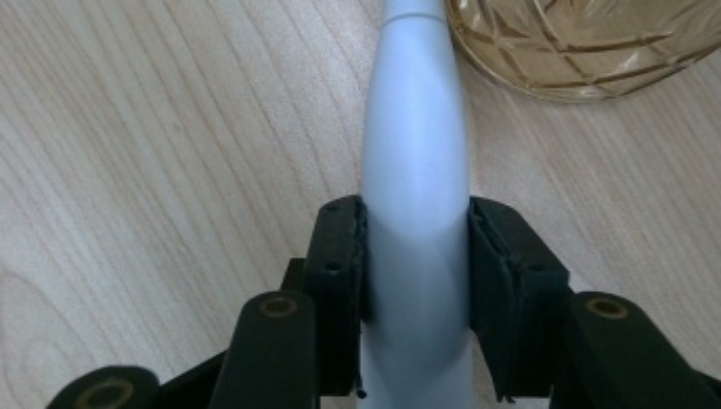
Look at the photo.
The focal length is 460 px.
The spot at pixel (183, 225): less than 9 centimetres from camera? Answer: No.
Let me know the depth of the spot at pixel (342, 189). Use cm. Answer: 11.7 centimetres.
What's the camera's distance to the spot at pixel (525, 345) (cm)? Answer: 7.4 centimetres.
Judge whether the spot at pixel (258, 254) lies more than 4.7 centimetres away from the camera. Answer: Yes.
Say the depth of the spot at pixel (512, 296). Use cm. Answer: 7.4 centimetres.
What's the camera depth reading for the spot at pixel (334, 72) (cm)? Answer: 12.1 centimetres.
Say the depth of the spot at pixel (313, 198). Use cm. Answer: 11.7 centimetres.
